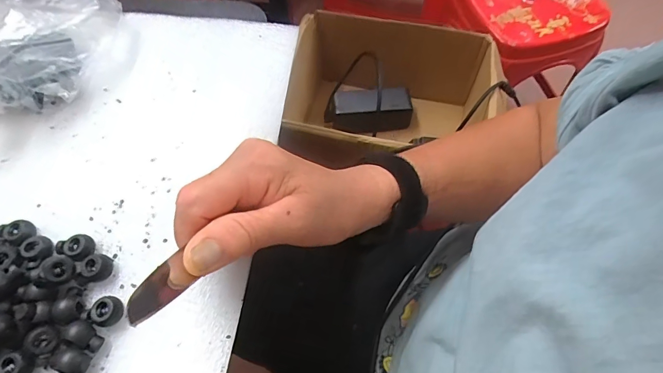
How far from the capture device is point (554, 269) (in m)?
0.210

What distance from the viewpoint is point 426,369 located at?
0.947 feet

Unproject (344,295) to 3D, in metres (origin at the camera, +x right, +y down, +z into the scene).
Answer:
(0.014, 0.119, 0.436)

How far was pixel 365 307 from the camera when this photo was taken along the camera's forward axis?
43.3 cm

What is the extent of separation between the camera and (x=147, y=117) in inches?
12.33

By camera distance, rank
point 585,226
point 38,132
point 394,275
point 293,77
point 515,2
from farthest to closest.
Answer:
point 515,2 → point 293,77 → point 394,275 → point 38,132 → point 585,226

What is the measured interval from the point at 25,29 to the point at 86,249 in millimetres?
160

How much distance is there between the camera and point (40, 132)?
1.019 feet

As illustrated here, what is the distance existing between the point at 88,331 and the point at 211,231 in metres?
0.106

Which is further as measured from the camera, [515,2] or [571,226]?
[515,2]

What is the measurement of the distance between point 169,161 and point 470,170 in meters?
0.229

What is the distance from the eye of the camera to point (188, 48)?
334 millimetres

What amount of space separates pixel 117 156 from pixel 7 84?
8.9 cm

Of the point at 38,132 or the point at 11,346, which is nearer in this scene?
the point at 11,346

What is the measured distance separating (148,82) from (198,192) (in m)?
0.165

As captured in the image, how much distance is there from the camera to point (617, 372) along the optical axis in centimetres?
17.7

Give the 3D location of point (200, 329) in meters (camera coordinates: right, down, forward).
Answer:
(-0.081, 0.088, 0.247)

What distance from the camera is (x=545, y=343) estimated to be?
7.94 inches

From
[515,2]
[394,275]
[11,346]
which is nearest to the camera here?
[11,346]

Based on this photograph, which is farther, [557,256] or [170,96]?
[170,96]

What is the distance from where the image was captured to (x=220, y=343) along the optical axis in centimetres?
24.7

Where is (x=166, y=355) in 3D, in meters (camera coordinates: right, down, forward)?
(-0.098, 0.101, 0.238)

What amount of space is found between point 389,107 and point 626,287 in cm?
48.6
